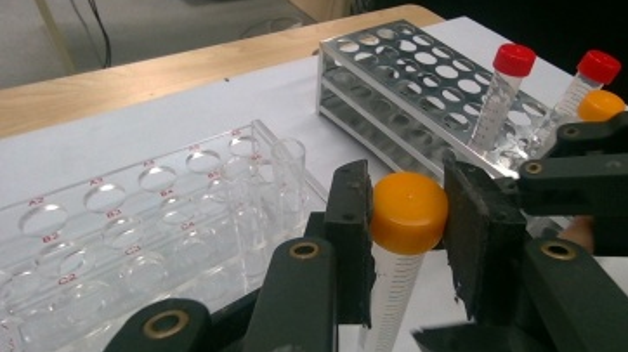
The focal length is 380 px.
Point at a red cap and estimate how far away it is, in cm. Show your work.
Position in the image: (514, 56)
Opposite edges: (497, 52), (530, 67)
Apparent span = √((530 - 497)² + (67 - 52)²) = 36 px
True span ≈ 2.0 cm
Distance from the camera = focal length · true span / apparent span = 380 · 2.0 / 36 = 21.1 cm
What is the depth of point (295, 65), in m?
0.413
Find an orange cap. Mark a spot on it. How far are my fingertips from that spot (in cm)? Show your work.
Where the fingertips would meet: at (401, 194), depth ≈ 11.2 cm
Orange cap: at (601, 104), depth ≈ 19.8 cm
Forward = object depth - fingertip depth = 19.8 - 11.2 = 8.6 cm
Right of the fingertips ≈ 11.4 cm
Down from the fingertips ≈ -4.6 cm
Total distance = √(forward² + right² + down²) = √(8.6² + 11.4² + (-4.6)²) = 15.0 cm
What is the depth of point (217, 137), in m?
0.216
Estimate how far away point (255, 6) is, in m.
2.085
